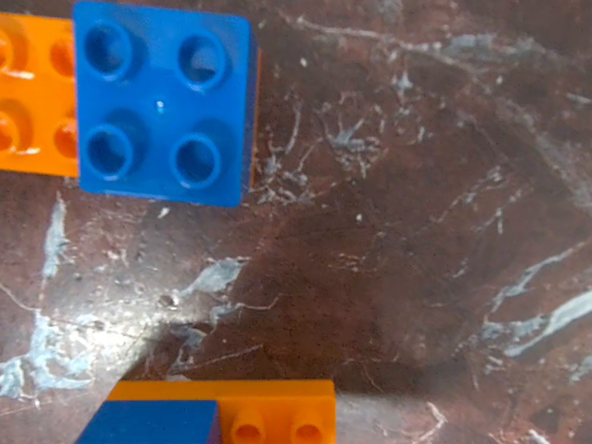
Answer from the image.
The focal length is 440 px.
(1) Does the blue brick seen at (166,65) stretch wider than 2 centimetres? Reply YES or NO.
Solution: YES
